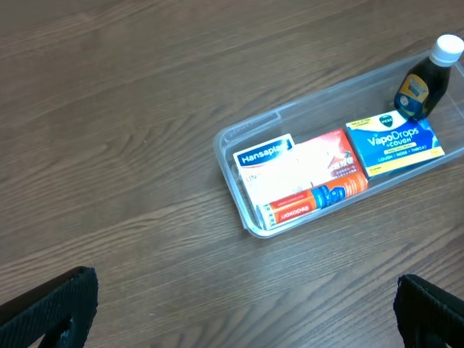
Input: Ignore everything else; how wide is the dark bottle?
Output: 46 millimetres
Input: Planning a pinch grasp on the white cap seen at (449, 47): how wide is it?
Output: 31 millimetres
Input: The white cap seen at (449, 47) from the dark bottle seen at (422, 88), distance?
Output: 55 millimetres
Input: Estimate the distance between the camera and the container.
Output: 395 millimetres
